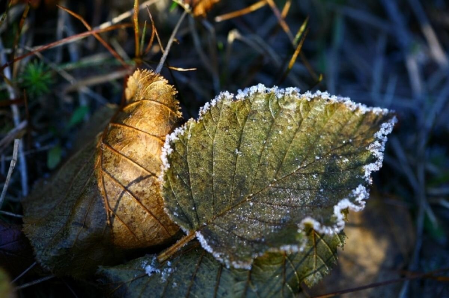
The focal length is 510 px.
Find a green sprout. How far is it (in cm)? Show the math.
Pixel: (36, 79)
Edges: (35, 60), (38, 96)
Apparent span = sqrt((38 - 35)^2 + (96 - 60)^2) = 36 px
Actual span: about 1.2 cm
Depth = focal length * actual span / apparent span = 510 * 1.2 / 36 = 17.0 cm
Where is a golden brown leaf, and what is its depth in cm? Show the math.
Pixel: (107, 186)
Edges: (55, 273), (170, 86)
Apparent span = sqrt((170 - 55)^2 + (273 - 86)^2) = 220 px
Actual span: about 5.7 cm
Depth = focal length * actual span / apparent span = 510 * 5.7 / 220 = 13.2 cm
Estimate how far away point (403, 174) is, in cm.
19.5
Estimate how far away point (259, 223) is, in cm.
12.4
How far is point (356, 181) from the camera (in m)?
0.12
